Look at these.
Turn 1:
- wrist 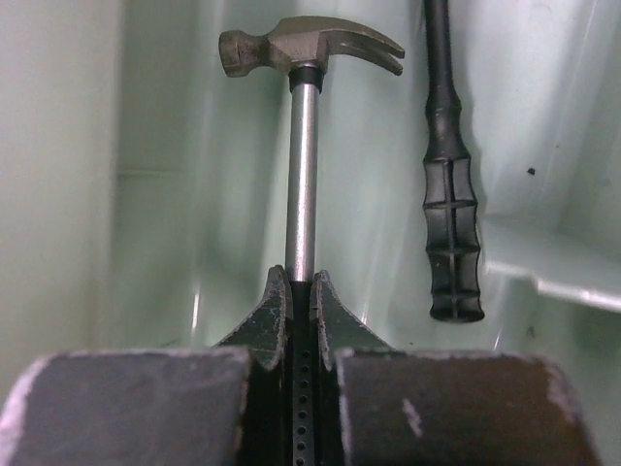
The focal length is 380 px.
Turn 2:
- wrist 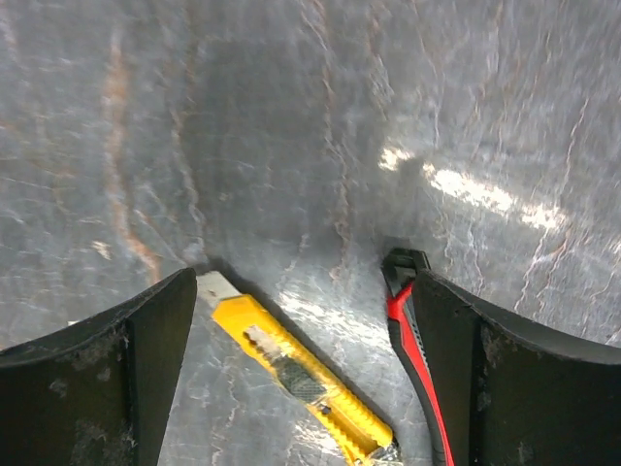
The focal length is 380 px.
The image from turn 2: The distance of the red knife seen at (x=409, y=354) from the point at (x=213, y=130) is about 5.3 inches.
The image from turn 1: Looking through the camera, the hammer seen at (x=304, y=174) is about 4.9 inches away.
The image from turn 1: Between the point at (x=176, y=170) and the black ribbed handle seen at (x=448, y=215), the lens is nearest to the black ribbed handle seen at (x=448, y=215).
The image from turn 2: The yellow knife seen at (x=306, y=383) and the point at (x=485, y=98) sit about 6.0 inches from each other.
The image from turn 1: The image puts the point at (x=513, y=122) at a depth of 6.5 inches.
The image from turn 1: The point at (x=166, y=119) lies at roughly 8.1 inches from the camera.
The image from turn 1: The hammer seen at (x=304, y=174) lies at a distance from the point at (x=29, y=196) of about 4.3 inches.
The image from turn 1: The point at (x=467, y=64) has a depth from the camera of 6.7 inches.
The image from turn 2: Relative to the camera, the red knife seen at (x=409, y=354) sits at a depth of 6.8 inches.
